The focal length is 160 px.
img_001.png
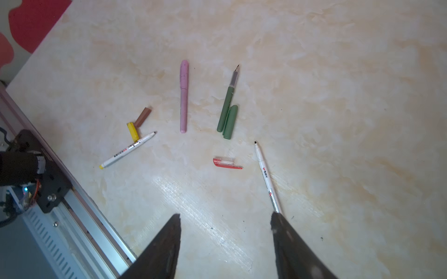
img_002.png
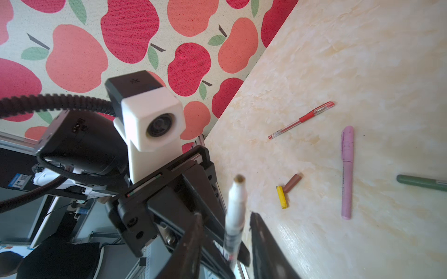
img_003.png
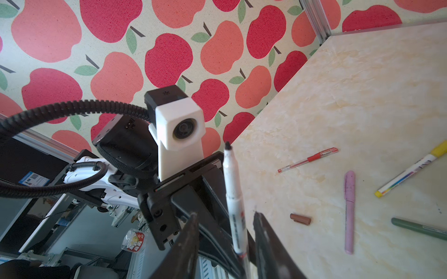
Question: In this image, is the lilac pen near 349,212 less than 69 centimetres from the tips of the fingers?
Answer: Yes

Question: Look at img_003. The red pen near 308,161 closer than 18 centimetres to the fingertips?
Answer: No

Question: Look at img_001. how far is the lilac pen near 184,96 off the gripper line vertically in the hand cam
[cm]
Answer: Up by 1.0 centimetres

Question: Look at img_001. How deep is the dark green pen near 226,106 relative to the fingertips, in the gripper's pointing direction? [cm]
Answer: 20.9 centimetres

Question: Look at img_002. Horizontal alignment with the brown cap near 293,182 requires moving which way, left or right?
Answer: Right

